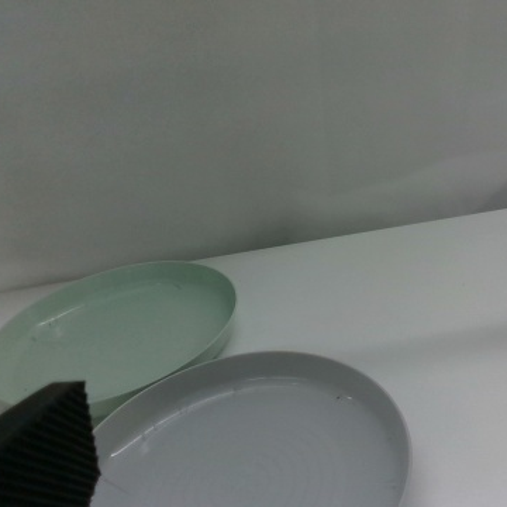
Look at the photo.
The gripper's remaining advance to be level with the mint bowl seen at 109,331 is 36cm.
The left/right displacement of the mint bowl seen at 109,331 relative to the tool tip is 18cm to the left.
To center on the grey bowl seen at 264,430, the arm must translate left.
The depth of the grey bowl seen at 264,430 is 37cm.
